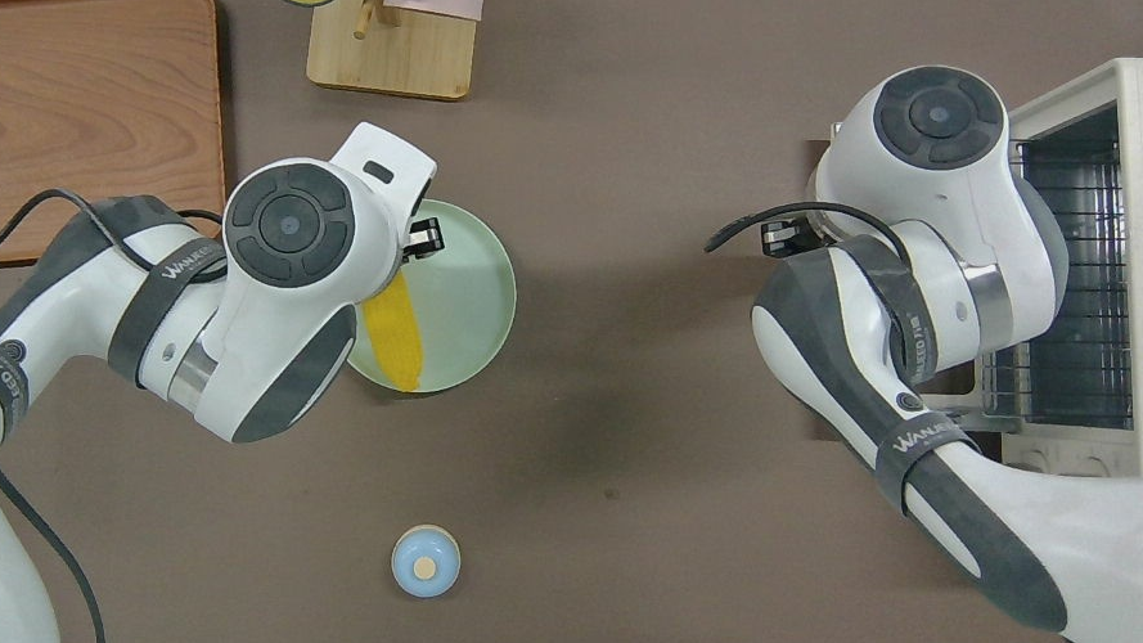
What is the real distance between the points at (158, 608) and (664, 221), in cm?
60.5
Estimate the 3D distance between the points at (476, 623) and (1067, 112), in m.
0.690
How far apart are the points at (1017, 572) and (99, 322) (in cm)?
48.7
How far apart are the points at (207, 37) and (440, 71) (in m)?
0.234
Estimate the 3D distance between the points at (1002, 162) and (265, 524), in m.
0.664
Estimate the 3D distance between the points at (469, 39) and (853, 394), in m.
0.524
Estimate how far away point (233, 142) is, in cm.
86.7
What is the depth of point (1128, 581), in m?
0.382
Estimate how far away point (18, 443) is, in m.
0.836
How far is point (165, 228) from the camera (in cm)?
51.6
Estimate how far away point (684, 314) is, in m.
0.850
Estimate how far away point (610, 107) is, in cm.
87.5
